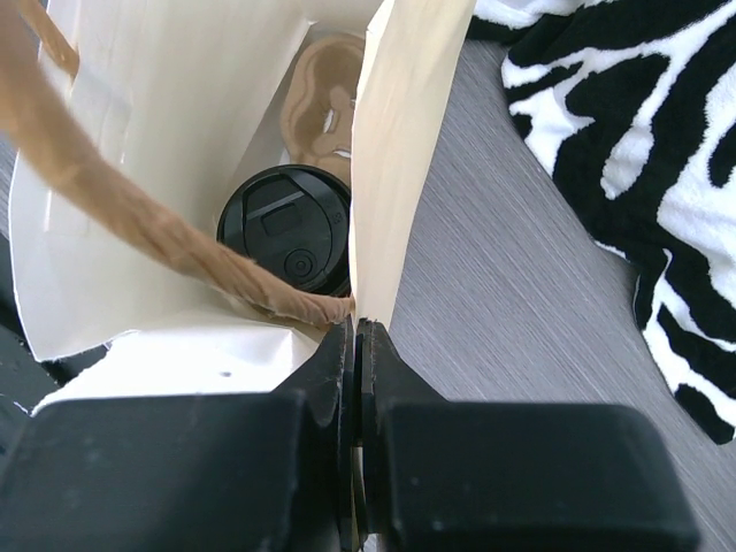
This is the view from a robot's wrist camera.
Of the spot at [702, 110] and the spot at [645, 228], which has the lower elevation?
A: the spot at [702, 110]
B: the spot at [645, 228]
B
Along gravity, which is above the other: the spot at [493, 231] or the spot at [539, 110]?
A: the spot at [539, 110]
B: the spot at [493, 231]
A
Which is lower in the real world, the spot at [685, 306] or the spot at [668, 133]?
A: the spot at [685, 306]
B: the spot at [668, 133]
A
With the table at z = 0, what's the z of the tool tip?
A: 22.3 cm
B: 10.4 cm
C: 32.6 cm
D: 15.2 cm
A
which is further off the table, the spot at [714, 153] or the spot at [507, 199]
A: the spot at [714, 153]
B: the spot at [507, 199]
A
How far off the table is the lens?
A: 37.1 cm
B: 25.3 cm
A
